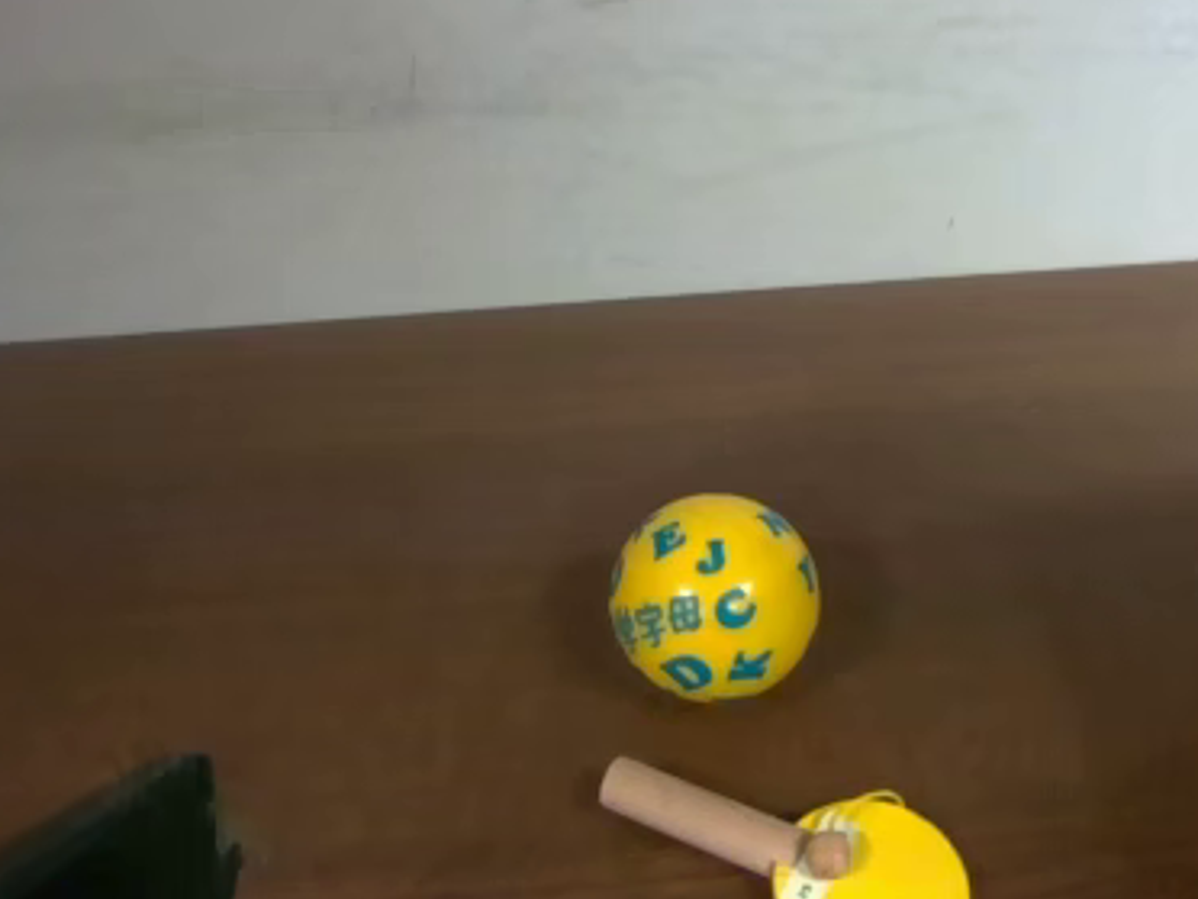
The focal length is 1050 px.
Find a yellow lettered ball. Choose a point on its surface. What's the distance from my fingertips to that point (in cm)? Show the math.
Where the fingertips would meet: pixel (725, 801), depth ~ 9.5 cm
Yellow lettered ball: pixel (713, 584), depth ~ 32.0 cm
Forward = object depth - fingertip depth = 32.0 - 9.5 = 22.5 cm
Right of the fingertips ~ -0.6 cm
Down from the fingertips ~ 1.3 cm
Distance = sqrt(forward**2 + right**2 + down**2) = sqrt(22.5**2 + (-0.6)**2 + 1.3**2) = 22.5 cm
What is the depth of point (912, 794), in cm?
30.2
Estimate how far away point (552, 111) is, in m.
0.564
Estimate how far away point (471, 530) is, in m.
0.427
